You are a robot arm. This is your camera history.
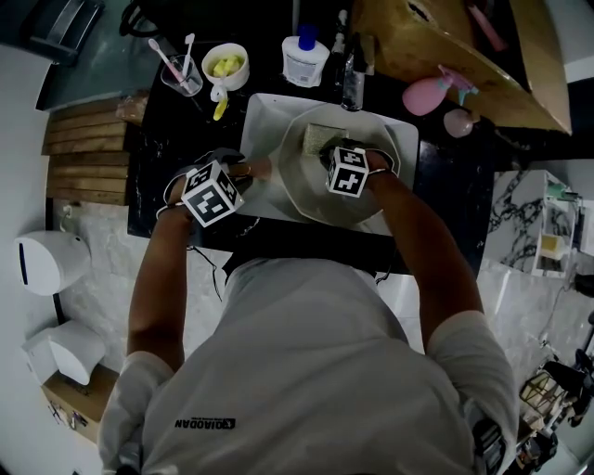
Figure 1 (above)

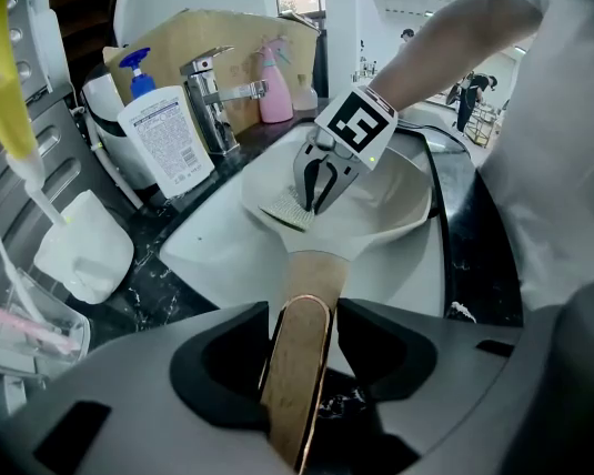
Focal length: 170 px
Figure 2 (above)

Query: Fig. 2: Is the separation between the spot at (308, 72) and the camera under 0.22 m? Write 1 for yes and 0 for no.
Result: 0
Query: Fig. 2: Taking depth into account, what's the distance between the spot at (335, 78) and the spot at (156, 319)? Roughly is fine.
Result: Approx. 1.77 m.
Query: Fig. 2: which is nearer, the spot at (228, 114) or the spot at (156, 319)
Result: The spot at (156, 319).
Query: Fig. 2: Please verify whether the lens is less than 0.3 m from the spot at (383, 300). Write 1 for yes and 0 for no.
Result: 1
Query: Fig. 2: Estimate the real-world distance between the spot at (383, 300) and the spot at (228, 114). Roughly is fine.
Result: Approx. 0.43 m.
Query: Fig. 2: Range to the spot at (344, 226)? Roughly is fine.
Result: Approx. 0.28 m.
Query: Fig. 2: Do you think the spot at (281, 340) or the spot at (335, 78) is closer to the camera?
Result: The spot at (281, 340).
